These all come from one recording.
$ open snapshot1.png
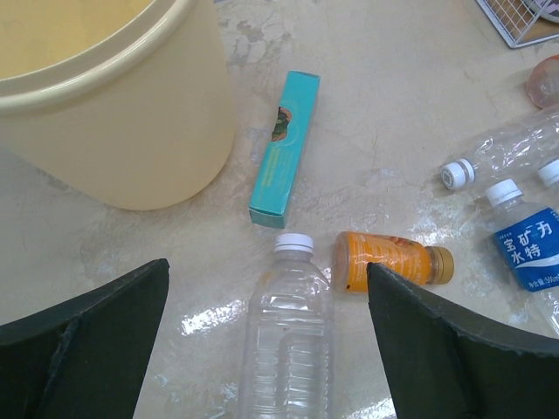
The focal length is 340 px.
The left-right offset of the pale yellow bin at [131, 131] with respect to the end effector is 4.1 inches to the left.
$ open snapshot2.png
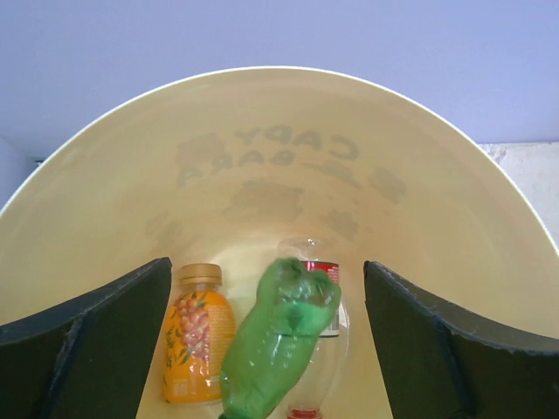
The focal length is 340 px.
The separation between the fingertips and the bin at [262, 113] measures 3.4 inches.
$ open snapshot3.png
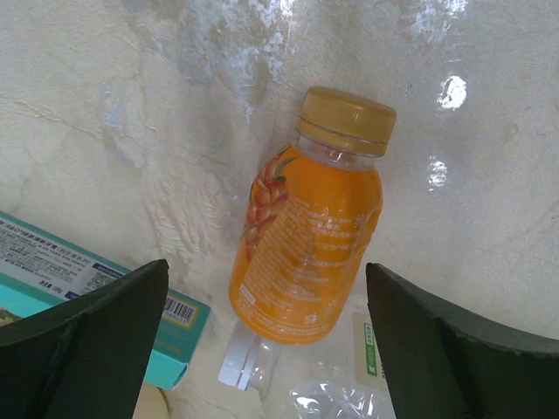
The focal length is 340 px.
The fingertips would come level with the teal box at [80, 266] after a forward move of 1.7 inches.
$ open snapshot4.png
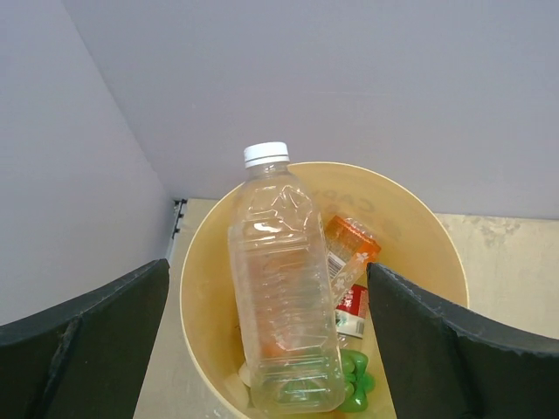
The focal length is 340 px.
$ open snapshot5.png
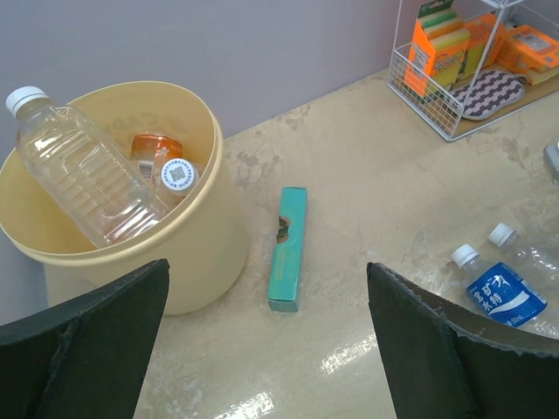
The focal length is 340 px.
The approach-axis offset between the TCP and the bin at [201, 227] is 5.5 inches.
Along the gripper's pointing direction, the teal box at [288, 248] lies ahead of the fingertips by 8.2 inches.
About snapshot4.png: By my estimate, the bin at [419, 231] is 12.7 inches from the camera.
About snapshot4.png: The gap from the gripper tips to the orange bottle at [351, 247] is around 8.7 inches.
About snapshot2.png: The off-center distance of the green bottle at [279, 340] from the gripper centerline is 0.2 inches to the right.
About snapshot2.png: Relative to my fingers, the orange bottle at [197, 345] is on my left.
